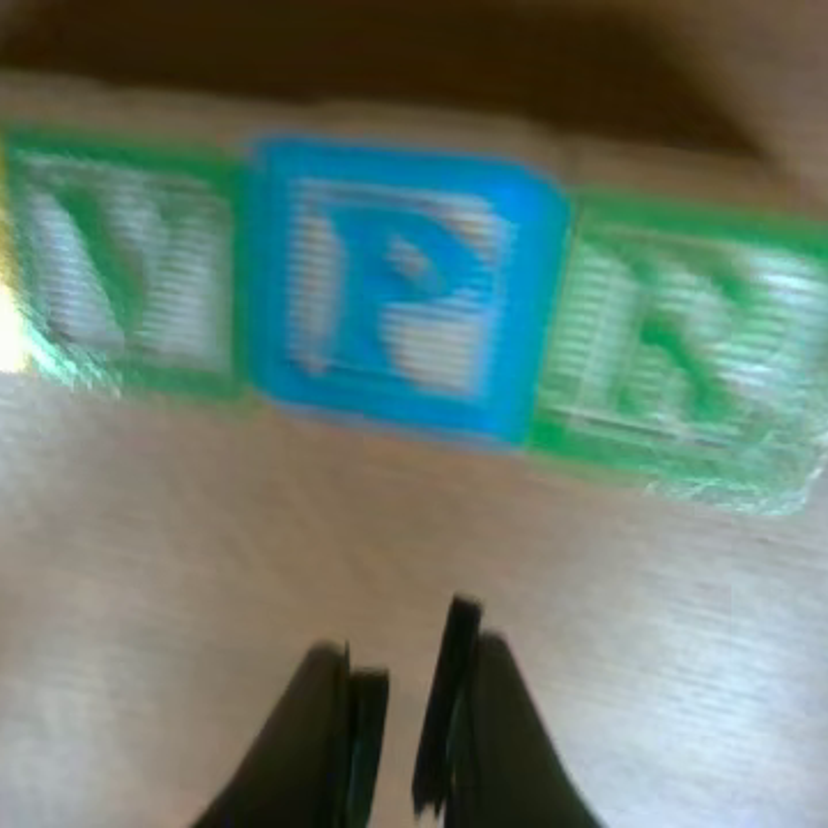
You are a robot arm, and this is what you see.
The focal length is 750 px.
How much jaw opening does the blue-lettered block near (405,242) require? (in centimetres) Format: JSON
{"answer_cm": 3.1}
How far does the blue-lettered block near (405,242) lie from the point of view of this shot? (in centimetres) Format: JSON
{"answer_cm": 7.5}
